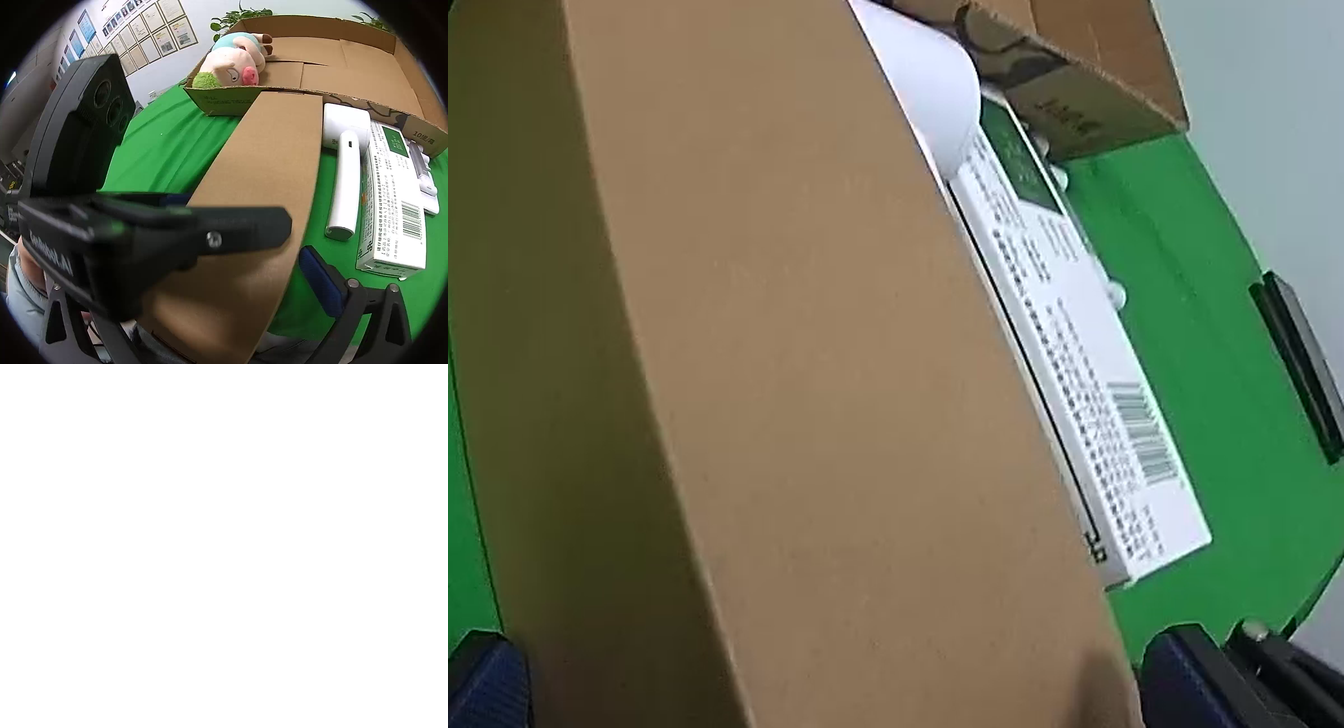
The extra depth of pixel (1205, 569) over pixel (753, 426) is 0.247 m.
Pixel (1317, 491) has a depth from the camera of 0.568 m.
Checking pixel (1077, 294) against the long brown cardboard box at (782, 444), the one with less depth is the long brown cardboard box at (782, 444).
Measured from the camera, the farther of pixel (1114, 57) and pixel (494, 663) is pixel (1114, 57).
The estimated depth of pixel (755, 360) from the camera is 0.104 m.
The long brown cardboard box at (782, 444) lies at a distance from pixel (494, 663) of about 0.052 m.
